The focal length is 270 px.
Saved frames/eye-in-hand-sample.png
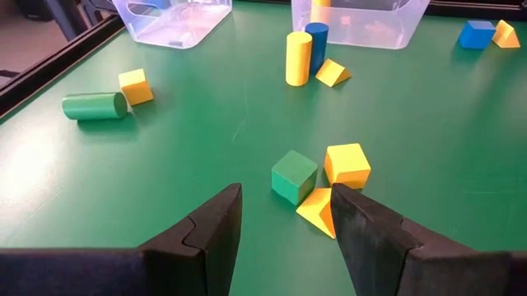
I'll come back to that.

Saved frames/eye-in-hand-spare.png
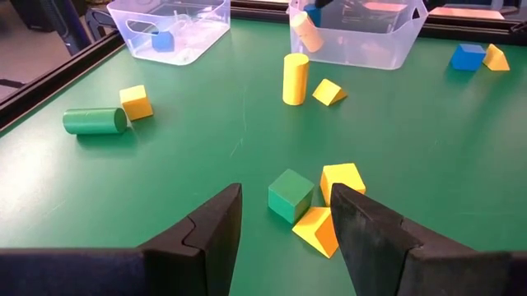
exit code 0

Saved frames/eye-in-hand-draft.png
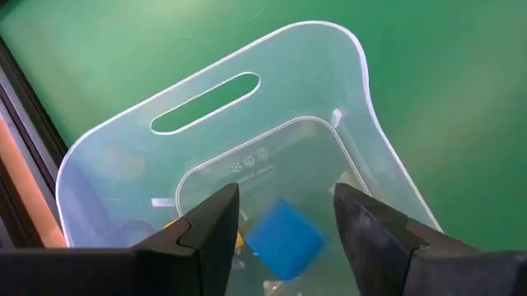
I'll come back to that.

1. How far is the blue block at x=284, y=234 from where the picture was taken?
0.146 m
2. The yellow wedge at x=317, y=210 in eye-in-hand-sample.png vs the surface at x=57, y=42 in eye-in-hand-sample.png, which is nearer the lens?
the yellow wedge at x=317, y=210 in eye-in-hand-sample.png
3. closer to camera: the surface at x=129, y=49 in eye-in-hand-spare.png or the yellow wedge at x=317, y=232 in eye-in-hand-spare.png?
the yellow wedge at x=317, y=232 in eye-in-hand-spare.png
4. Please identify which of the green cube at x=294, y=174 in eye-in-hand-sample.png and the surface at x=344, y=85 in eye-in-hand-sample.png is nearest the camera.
the green cube at x=294, y=174 in eye-in-hand-sample.png
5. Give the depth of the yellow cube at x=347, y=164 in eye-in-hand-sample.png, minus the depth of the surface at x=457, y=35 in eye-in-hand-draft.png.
0.052 m
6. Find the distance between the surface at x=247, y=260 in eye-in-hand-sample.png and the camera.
0.209 m
